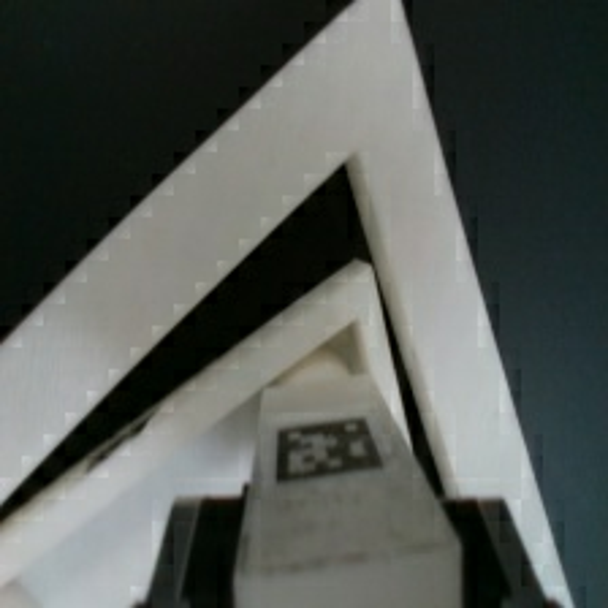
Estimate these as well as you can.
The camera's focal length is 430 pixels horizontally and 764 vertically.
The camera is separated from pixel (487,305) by six inches.
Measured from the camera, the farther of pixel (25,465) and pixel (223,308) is pixel (223,308).
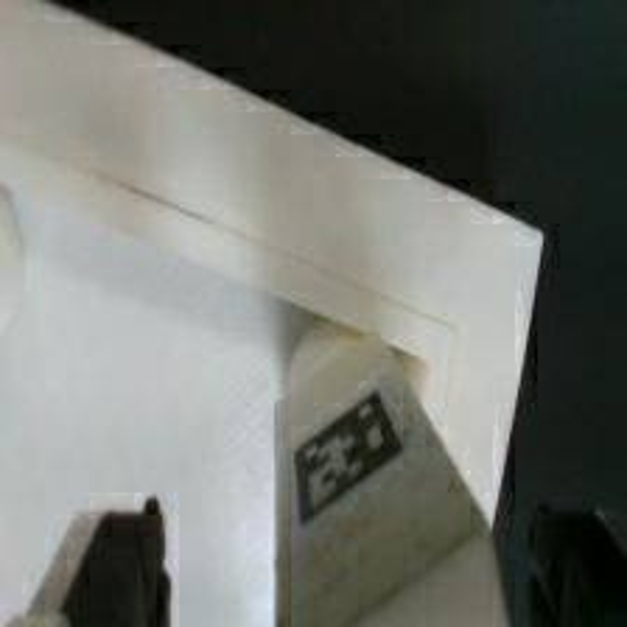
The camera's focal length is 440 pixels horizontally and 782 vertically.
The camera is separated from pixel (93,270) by five inches.
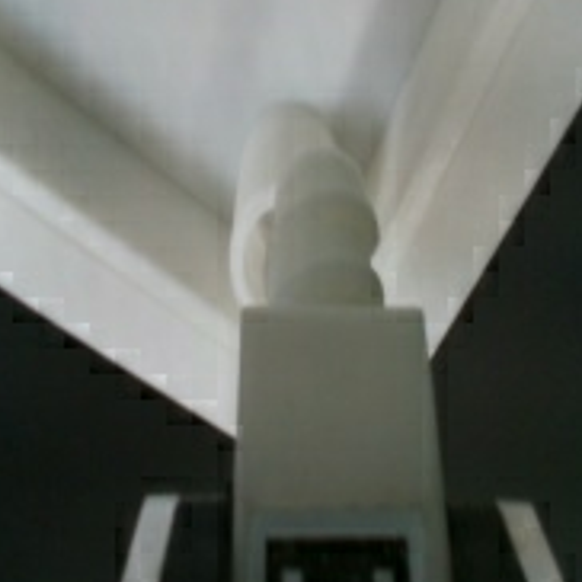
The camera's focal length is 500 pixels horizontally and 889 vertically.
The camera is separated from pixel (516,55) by four inches.
